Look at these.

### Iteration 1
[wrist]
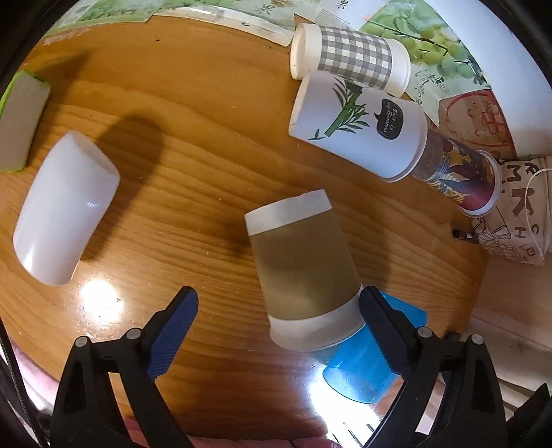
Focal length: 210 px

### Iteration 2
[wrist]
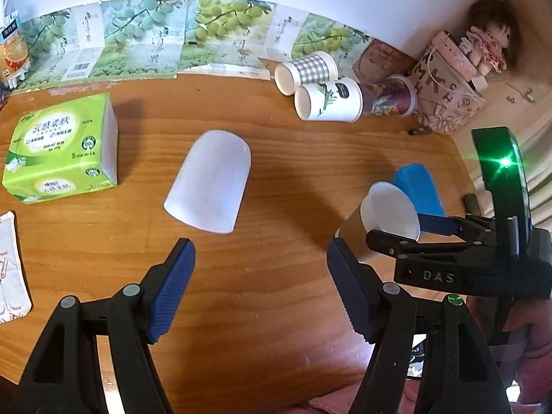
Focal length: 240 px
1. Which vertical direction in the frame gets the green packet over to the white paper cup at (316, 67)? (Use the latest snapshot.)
Up.
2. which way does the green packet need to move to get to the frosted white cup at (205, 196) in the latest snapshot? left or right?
Right.
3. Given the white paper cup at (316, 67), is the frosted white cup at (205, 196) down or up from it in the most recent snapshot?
Down.
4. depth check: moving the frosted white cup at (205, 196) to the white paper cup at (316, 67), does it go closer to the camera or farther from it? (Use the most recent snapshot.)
Farther.
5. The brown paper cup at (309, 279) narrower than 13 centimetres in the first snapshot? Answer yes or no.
Yes.
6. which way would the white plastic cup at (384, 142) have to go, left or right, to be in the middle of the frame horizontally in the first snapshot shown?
Left.
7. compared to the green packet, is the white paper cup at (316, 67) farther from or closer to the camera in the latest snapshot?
Farther.
